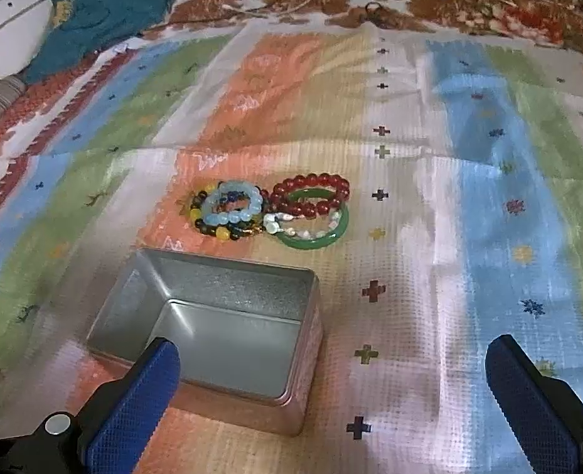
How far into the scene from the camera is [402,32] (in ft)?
2.16

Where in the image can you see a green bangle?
(319, 233)

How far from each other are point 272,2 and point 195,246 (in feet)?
2.35

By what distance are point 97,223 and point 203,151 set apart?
14.7 cm

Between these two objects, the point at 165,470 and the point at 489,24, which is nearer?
the point at 165,470

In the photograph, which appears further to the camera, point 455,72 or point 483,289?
point 455,72

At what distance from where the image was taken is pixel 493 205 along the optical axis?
348 mm

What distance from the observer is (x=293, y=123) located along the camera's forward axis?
47.2 cm

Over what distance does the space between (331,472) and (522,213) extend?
29.7cm

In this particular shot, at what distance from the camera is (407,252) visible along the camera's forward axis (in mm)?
318

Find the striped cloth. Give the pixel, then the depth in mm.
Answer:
(529,236), 317 mm

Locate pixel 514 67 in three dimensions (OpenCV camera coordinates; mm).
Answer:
(381, -301, 546)

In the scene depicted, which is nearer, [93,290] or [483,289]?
[483,289]

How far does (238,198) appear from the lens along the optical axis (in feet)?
1.28

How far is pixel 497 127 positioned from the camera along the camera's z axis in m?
0.42

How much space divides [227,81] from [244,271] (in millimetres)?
407

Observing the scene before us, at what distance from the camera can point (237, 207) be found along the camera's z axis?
1.256ft

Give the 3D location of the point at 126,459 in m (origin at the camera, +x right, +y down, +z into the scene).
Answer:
(-0.041, 0.052, 0.075)

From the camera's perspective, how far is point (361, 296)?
11.93 inches
